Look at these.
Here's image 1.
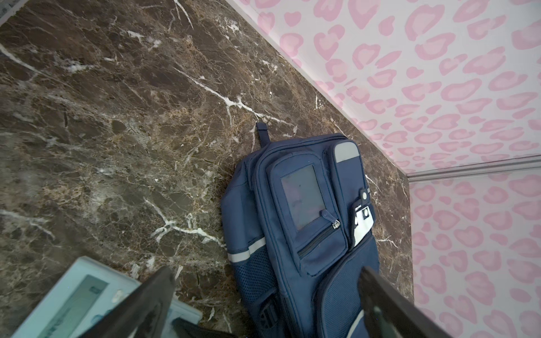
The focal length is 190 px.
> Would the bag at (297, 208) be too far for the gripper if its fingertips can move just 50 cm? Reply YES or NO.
NO.
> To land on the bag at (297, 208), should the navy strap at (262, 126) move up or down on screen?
Down.
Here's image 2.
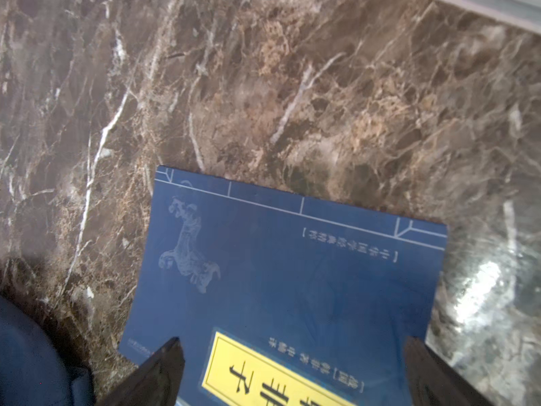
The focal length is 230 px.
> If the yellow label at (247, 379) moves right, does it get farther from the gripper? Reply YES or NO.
NO.
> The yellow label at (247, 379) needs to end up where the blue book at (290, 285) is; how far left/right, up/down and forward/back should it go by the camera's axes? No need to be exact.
3 cm to the right, 5 cm up, 0 cm back.
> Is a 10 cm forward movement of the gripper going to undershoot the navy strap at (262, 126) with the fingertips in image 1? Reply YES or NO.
YES.
